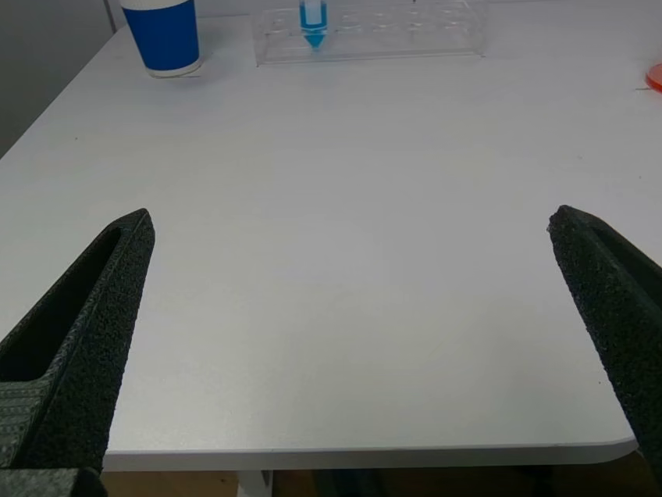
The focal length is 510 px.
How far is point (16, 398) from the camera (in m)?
0.071
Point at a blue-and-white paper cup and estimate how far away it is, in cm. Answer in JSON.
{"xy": [158, 4], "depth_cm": 46.8}
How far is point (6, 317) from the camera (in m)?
0.285
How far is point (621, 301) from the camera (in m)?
0.094
